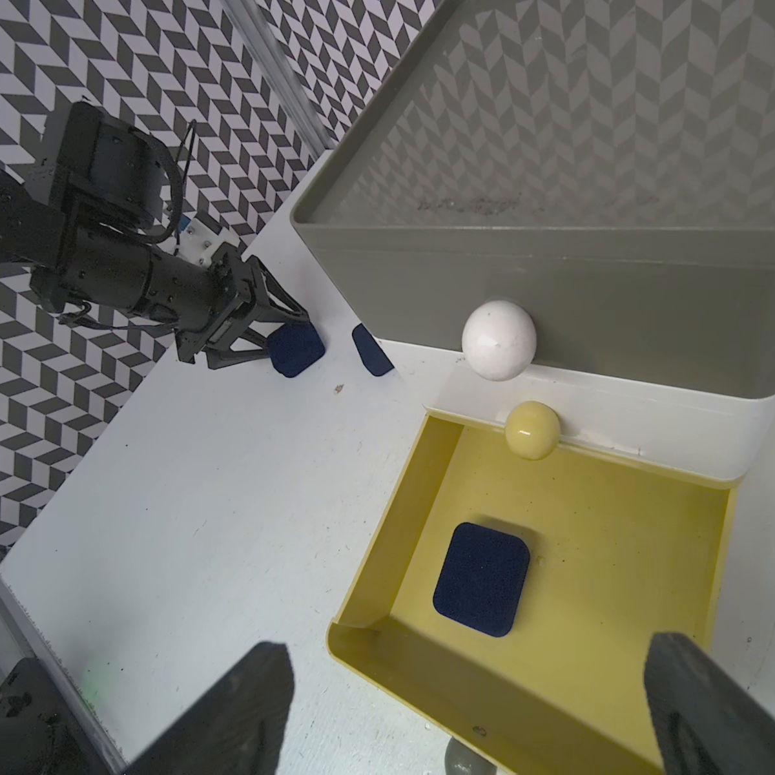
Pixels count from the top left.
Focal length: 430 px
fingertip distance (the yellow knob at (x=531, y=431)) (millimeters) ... 132
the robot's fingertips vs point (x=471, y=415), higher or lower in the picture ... lower
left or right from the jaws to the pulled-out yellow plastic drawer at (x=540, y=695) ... right
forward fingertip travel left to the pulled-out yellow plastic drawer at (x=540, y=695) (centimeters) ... 9.4
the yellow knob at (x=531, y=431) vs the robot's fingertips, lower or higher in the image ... higher
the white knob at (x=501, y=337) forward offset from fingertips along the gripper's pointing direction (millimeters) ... 89
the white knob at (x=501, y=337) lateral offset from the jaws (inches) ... right 0.8
